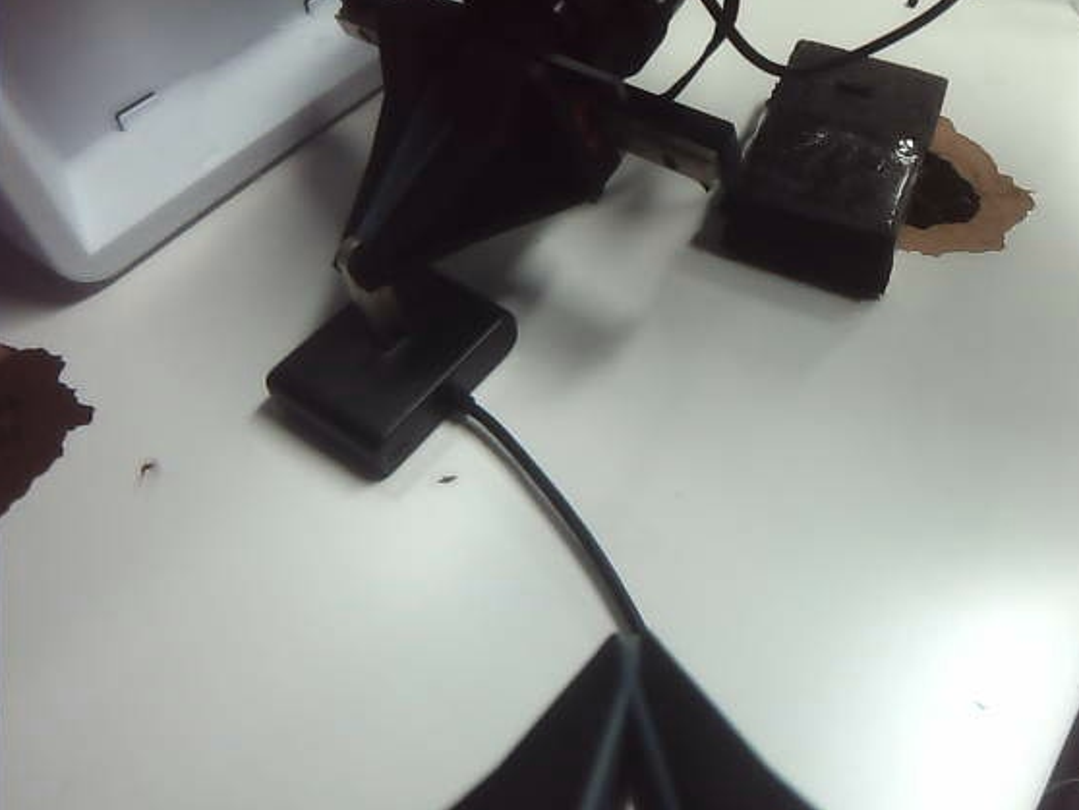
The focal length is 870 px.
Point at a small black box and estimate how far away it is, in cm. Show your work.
Pixel: (816, 200)
Edges: (752, 142), (909, 191)
Size in the image = sqrt((909 - 752)**2 + (191 - 142)**2) = 164 px
True size ~ 6.3 cm
Distance = focal length * true size / size in the image = 870 * 6.3 / 164 = 33.4 cm
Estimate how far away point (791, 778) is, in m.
0.25
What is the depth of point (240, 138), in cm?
36.5
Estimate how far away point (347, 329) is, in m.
0.31
